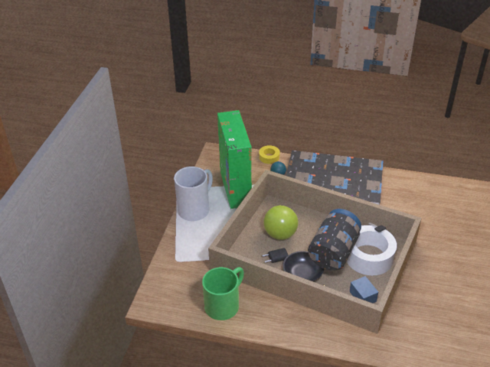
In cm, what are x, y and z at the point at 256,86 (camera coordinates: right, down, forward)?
(6.4, -52.7, 356.0)

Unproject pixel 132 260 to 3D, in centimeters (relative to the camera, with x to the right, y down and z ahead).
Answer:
(-38.0, 26.1, 223.4)

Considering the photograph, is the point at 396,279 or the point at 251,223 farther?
the point at 251,223

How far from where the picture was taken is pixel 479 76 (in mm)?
3512

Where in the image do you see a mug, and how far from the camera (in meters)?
(222, 284), 1.444 meters

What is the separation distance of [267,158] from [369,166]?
27.3 centimetres

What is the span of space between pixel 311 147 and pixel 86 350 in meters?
1.592

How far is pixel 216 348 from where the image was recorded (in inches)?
91.09

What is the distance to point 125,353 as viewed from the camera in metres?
2.301

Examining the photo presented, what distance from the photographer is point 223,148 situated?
1.636 m

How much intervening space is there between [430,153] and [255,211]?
170.4cm

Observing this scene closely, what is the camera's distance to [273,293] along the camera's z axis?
57.42 inches

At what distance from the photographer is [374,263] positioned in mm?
1467

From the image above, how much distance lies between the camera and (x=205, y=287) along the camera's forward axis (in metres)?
1.412

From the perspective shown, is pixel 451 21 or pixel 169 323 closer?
pixel 169 323

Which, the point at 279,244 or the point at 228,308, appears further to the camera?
the point at 279,244

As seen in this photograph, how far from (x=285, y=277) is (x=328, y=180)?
397 millimetres

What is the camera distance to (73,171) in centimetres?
168.4

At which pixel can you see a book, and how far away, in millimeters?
(338, 173), 1733 millimeters
